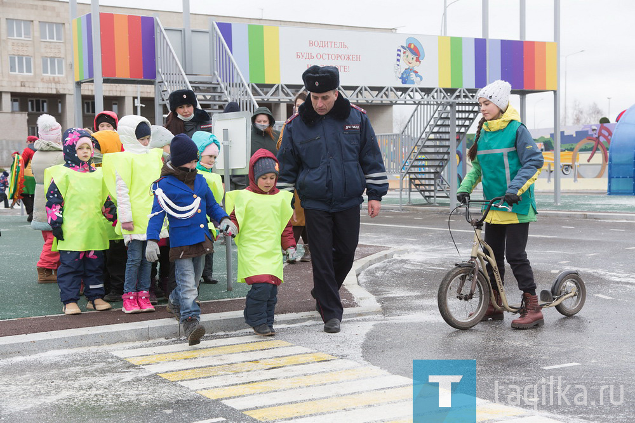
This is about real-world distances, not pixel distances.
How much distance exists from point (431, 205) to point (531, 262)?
42.8 ft

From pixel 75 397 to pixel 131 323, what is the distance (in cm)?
177

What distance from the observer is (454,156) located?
72.3 feet

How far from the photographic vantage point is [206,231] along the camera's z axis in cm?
611

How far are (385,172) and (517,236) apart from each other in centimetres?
125

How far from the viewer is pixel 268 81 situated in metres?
17.7

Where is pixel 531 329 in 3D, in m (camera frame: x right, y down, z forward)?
(1.79, 0.99, 6.21)

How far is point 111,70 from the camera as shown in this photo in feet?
51.9

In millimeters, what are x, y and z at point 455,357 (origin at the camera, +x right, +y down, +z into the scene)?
(978, 1034, 5254)

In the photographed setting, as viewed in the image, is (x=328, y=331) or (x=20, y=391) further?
(x=328, y=331)

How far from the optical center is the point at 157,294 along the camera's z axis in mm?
7539

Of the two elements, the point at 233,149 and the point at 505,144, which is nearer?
the point at 505,144

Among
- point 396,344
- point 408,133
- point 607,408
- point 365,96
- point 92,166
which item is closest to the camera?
point 607,408

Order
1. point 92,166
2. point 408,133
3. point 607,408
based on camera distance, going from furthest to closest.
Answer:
point 408,133
point 92,166
point 607,408

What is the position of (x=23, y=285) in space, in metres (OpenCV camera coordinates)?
(-3.26, 0.82, 8.22)

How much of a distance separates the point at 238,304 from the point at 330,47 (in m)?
12.5

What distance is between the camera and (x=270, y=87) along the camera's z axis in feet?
61.1

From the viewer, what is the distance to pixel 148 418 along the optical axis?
13.4 feet

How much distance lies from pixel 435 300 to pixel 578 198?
21098mm

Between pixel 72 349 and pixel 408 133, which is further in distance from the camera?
pixel 408 133

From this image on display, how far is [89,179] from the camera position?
6.82 meters

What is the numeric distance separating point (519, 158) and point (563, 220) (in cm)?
1235

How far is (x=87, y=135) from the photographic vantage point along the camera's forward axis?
677cm
